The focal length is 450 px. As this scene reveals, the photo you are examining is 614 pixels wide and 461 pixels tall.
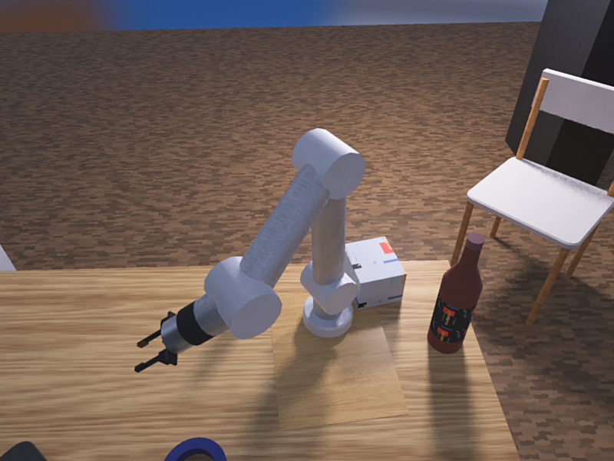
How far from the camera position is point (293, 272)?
3.814 ft

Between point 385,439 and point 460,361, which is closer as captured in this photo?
point 385,439

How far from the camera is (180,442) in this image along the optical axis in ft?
2.76

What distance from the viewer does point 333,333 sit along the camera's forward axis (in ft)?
3.26

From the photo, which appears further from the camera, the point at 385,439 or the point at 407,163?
the point at 407,163

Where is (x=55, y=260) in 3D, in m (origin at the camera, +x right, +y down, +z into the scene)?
(-1.224, 0.148, 2.205)

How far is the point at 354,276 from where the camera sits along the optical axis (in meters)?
1.04

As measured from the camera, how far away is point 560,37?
91.64 inches

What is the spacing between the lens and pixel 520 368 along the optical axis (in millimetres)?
1728

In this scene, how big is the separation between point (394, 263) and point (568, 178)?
123.5cm

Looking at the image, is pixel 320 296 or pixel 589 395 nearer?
pixel 320 296

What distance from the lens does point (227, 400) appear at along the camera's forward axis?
2.955 feet

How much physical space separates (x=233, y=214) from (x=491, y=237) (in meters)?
1.34

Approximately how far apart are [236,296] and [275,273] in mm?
74

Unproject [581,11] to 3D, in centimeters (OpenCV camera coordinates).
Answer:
(130.4, -104.1, 215.2)

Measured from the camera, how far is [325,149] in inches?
28.64

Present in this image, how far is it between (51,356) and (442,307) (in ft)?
2.75
